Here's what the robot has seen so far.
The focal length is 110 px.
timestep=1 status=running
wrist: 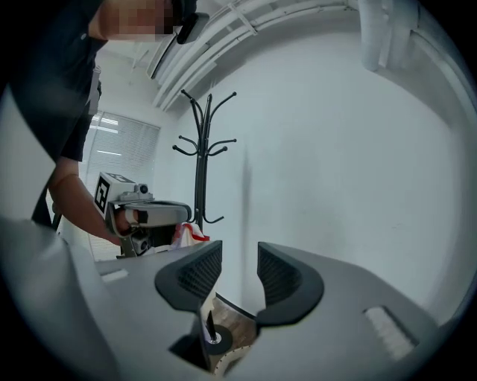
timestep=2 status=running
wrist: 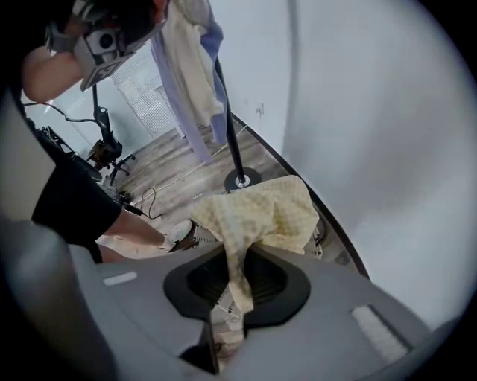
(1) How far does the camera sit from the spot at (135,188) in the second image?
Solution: 1143 millimetres.
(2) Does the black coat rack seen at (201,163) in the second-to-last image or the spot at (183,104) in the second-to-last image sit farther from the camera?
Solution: The spot at (183,104) in the second-to-last image.
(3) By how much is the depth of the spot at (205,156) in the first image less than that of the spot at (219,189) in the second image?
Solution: 417 millimetres.
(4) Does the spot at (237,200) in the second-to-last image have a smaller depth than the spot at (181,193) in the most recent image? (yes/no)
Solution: Yes.
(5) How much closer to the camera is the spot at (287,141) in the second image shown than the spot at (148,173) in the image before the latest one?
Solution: 835 millimetres.
